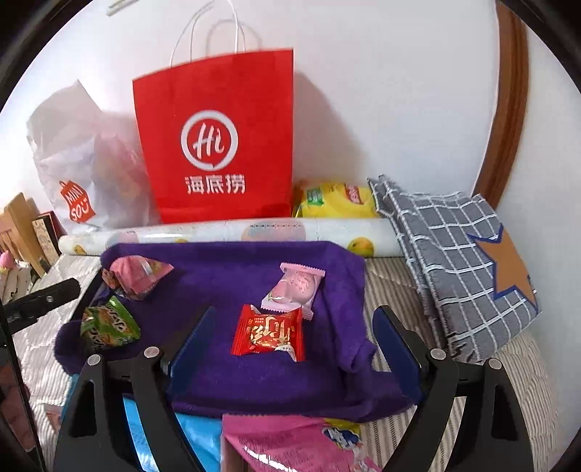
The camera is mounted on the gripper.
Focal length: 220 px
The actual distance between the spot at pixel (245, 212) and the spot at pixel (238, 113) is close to 143 mm.
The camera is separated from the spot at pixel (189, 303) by 235 mm.
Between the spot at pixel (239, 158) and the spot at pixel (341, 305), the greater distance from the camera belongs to the spot at pixel (239, 158).
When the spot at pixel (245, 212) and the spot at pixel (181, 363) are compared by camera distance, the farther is the spot at pixel (245, 212).
